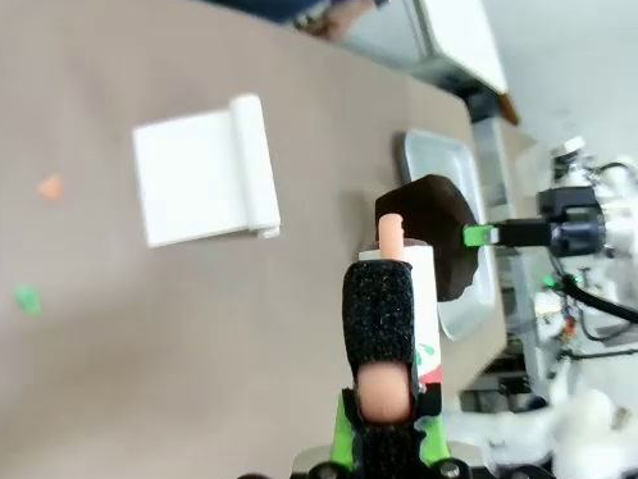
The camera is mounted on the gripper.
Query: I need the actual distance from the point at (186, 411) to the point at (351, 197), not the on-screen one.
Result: 351 millimeters
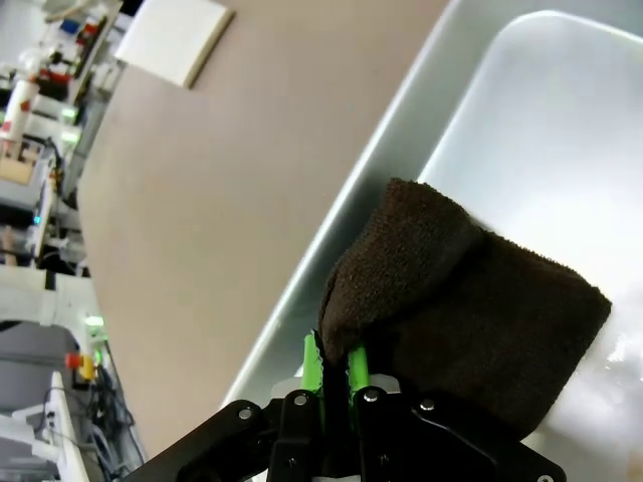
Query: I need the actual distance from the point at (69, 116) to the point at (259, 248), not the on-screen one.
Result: 2325 millimeters
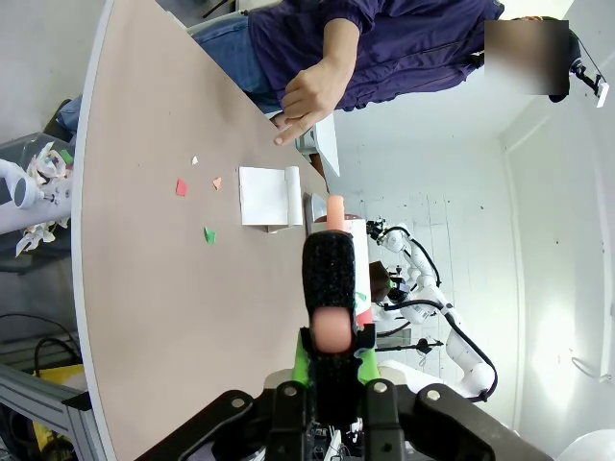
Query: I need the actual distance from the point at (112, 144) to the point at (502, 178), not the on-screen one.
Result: 4126 millimeters
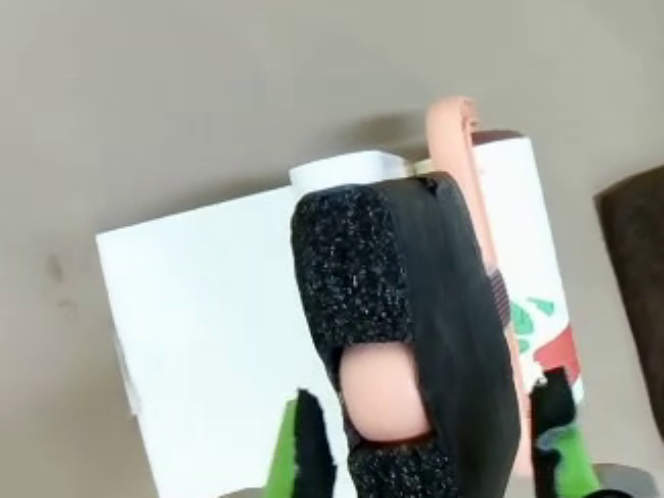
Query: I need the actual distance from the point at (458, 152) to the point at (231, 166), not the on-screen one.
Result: 88 millimeters
